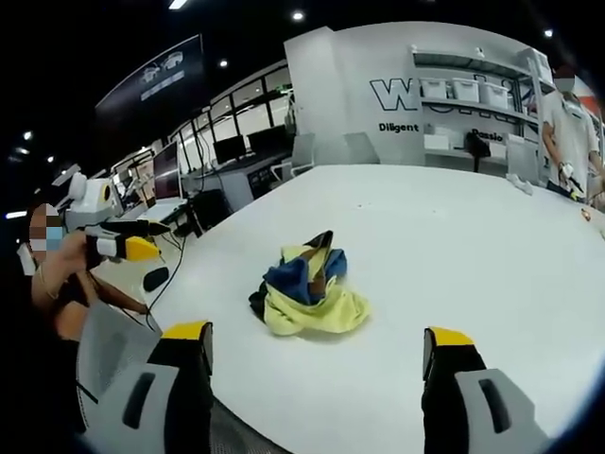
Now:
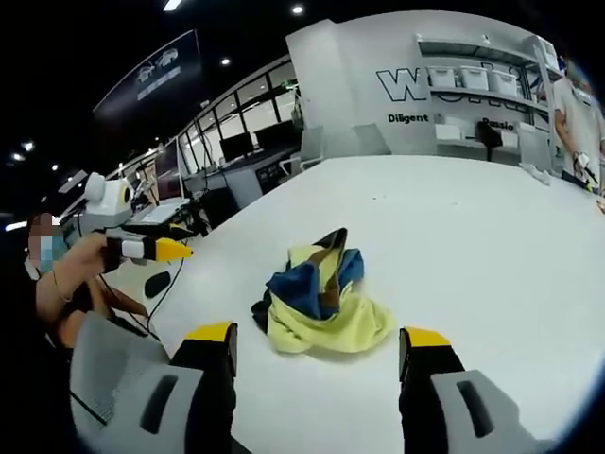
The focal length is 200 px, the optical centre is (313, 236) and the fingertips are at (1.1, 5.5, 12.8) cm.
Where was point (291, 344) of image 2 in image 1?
[285, 327]
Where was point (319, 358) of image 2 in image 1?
[308, 339]
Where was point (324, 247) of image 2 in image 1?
[313, 247]
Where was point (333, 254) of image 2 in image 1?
[320, 253]
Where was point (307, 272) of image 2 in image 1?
[299, 267]
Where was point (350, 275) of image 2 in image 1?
[334, 271]
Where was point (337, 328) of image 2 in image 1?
[324, 312]
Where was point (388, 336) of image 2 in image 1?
[365, 320]
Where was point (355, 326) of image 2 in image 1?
[338, 311]
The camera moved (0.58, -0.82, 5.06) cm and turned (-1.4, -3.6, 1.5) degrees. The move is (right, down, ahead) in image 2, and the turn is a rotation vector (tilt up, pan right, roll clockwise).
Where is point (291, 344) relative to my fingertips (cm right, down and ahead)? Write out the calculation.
In image 1: (285, 327)
Lens distortion: too large to triangulate
Depth: about 21.7 cm
Right of the camera: about -2.6 cm
Down from the camera: about 13.2 cm
Offset = (right, down, depth) - fingertips = (-2.6, 13.2, 21.7) - (1.1, 5.5, 12.8) = (-3.7, 7.7, 8.9) cm
Between the fingers? no
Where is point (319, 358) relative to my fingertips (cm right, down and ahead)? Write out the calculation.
In image 1: (308, 339)
Lens distortion: too large to triangulate
Depth: about 20.6 cm
Right of the camera: about 0.8 cm
Down from the camera: about 14.6 cm
Offset = (right, down, depth) - fingertips = (0.8, 14.6, 20.6) - (1.1, 5.5, 12.8) = (-0.3, 9.1, 7.8) cm
Between the fingers? no
